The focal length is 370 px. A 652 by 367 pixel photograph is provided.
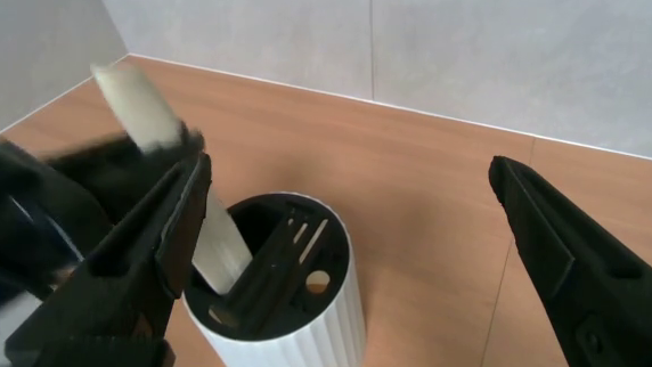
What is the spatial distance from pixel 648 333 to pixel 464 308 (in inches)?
18.38

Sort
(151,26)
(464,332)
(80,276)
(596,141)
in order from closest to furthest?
(80,276) < (464,332) < (596,141) < (151,26)

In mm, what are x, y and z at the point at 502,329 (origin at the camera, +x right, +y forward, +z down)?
(221, 469, 184)

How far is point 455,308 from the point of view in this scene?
1.614ft

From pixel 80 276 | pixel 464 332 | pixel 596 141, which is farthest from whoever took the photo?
pixel 596 141

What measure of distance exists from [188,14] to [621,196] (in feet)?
3.265

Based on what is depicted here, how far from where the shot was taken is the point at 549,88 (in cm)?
64.4

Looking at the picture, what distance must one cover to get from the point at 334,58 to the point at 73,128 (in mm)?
661

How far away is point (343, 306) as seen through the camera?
0.300 meters

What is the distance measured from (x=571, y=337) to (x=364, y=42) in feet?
2.434

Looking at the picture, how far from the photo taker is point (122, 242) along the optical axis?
0.081 metres

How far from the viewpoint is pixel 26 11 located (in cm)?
86.9

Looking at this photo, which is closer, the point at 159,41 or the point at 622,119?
the point at 622,119

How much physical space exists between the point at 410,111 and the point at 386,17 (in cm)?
20.1

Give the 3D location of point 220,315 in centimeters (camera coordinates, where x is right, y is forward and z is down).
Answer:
(-7.9, 28.1, 9.9)

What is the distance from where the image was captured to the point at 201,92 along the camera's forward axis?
0.960m

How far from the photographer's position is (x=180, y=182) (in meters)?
0.101

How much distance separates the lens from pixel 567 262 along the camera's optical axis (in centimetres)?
8.2

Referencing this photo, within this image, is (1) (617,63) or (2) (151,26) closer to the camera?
(1) (617,63)

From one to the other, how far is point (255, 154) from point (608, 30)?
63.3 centimetres

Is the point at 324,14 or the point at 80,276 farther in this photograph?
the point at 324,14

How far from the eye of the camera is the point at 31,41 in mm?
894

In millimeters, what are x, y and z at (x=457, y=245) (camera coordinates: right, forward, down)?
(196, 558, 92)
